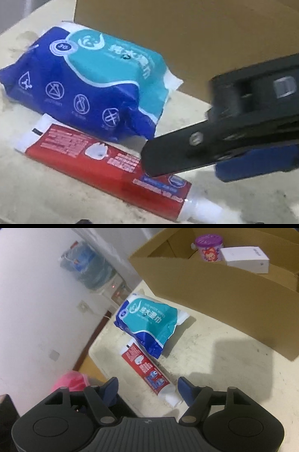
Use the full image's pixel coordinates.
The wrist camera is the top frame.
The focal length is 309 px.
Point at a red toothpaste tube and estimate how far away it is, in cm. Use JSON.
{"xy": [110, 166], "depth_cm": 20.9}
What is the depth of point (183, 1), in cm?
24.5
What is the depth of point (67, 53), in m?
0.205
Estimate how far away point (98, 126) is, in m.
0.225
